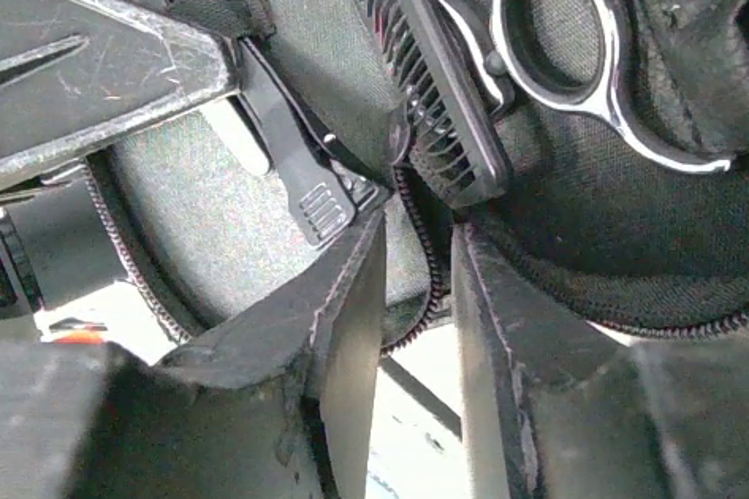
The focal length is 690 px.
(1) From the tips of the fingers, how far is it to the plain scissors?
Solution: Around 66 mm to the plain scissors.
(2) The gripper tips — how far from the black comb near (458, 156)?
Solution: 28 mm, roughly.
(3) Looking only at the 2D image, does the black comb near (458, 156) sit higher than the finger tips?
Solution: Yes.
